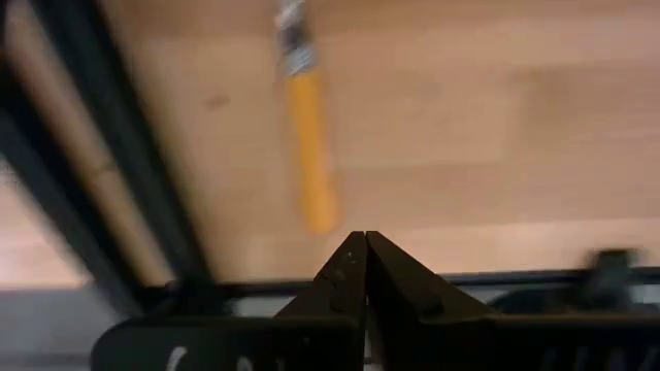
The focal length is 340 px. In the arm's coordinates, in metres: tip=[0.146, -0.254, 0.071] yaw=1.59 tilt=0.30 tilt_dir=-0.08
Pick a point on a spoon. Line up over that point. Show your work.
Spoon: at (307, 134)
Going straight down, the gripper lands at: (357, 131)
Offset right in the image ≈ -0.026 m
Offset up in the image ≈ -0.002 m
Image right, in the arm's axes = (cos(yaw), sin(yaw)) = (cos(1.59), sin(1.59)) = (-0.019, 1.000)
Image up, in the arm's axes = (-sin(yaw), cos(yaw)) = (-1.000, -0.019)
Move = offset right × image right + offset up × image up = -0.026 × (-0.019, 1.000) + (-0.002) × (-1.000, -0.019) = (0.002, -0.026) m
New position = tip + move = (0.146, -0.254) + (0.002, -0.026) = (0.148, -0.280) m
Length of the move = √(0.002² + (-0.026)²) = 0.026 m
Already lined up (within 0.02 m)? 0.026 ≥ 0.02, so no
